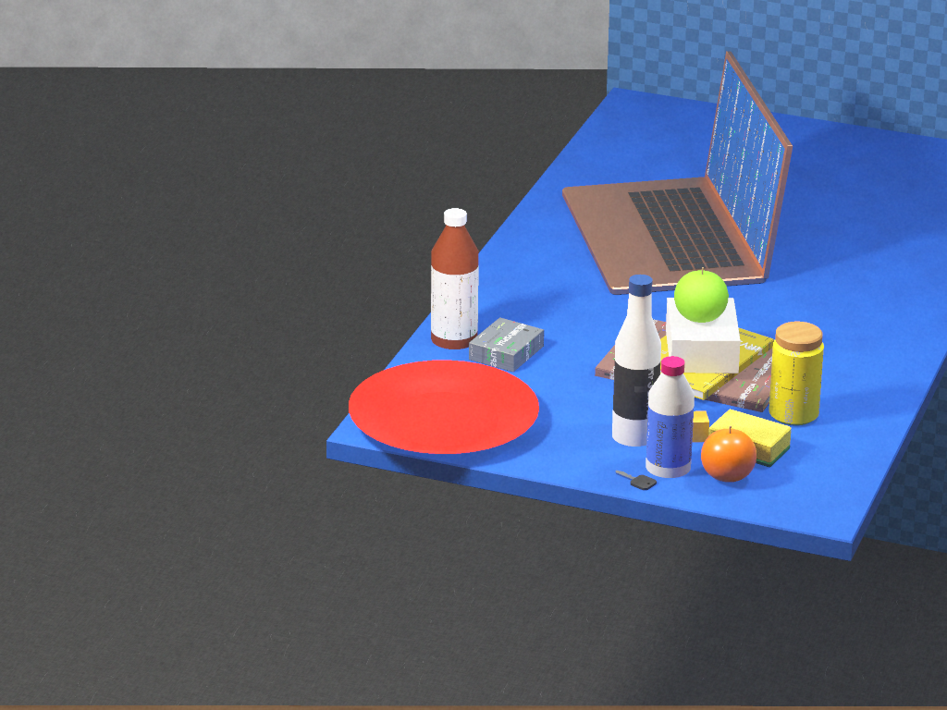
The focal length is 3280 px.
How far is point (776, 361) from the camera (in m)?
4.330
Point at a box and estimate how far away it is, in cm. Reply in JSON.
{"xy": [506, 344], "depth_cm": 449.6}
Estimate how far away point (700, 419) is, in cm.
431.4
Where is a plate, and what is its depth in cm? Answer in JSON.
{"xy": [443, 407], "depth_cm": 438.8}
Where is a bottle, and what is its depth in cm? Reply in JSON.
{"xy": [454, 285], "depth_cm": 449.1}
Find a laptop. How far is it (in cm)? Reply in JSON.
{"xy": [696, 210], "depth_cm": 490.2}
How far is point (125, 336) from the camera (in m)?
6.150
